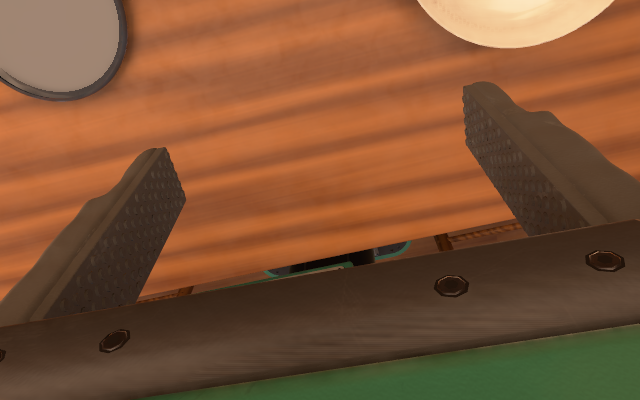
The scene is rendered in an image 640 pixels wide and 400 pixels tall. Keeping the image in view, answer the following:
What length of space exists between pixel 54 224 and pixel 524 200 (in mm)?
655

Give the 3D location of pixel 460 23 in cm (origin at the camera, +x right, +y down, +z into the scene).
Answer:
(14.0, -17.6, 48.5)

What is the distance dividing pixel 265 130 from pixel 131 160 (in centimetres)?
17.1

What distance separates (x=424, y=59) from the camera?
1.768 ft

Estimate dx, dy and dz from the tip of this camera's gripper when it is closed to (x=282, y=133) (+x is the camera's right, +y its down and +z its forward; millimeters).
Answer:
(-43, -59, 396)

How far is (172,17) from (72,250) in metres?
0.458

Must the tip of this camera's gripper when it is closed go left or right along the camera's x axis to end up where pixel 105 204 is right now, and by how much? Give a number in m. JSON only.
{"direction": "left", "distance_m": 0.063}

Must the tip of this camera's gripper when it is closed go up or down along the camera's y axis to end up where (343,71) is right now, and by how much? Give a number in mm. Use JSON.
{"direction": "up", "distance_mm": 124}

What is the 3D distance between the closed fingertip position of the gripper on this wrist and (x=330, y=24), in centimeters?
37.8

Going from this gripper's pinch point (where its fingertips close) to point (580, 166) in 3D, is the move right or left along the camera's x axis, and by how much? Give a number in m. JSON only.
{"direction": "right", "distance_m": 0.059}

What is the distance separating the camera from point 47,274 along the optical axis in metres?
0.116

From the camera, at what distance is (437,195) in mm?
616

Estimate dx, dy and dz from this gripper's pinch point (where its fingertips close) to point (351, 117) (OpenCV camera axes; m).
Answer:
(0.038, -0.076, 0.386)

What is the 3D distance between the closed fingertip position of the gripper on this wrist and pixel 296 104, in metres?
0.391

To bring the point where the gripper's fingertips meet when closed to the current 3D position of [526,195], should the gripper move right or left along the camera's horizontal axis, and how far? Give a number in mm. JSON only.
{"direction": "right", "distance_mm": 54}

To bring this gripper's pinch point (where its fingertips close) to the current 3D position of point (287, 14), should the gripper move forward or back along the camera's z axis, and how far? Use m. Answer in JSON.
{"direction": "forward", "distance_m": 0.334}

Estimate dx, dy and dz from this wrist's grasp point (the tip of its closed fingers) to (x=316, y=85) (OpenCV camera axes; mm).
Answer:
(-3, -110, 369)

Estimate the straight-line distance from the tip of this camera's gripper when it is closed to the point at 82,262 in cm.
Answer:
9.3

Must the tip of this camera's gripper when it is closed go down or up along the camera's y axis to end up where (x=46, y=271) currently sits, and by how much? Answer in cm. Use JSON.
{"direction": "down", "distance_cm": 3.8}

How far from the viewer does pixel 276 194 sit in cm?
61.8
